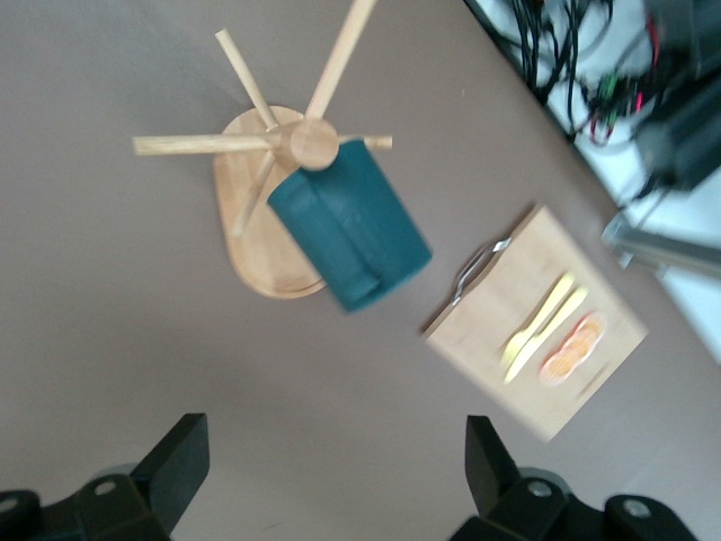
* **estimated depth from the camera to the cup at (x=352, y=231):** 10.2 inches
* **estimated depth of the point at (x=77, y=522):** 3.8 inches
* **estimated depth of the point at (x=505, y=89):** 21.3 inches
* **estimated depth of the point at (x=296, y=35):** 18.0 inches
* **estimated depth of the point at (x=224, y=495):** 23.5 inches
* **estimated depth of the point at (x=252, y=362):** 21.7 inches
